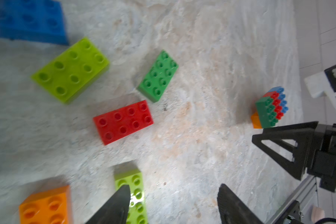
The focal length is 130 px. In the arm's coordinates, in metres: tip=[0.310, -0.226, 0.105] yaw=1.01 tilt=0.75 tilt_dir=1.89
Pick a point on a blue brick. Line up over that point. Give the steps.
Blue brick: pixel (33, 19)
Going straight down, the gripper lands at: (141, 161)
Gap right in the picture ≈ -0.105 m
Gap up in the picture ≈ 0.133 m
Picture right, in the arm's axes = (cos(yaw), sin(yaw)) = (cos(1.01), sin(1.01)) = (0.532, 0.847)
Picture up, in the arm's axes = (-sin(yaw), cos(yaw)) = (-0.847, 0.532)
Move = gap right * picture right + gap up * picture up = -0.105 * (0.532, 0.847) + 0.133 * (-0.847, 0.532) = (-0.169, -0.018) m
Target = tip + move = (0.310, -0.226) + (-0.169, -0.018) = (0.141, -0.244) m
Length of the move = sqrt((-0.169)^2 + (-0.018)^2) = 0.170 m
Lined up before moving (within 0.02 m)? 0.170 >= 0.02, so no
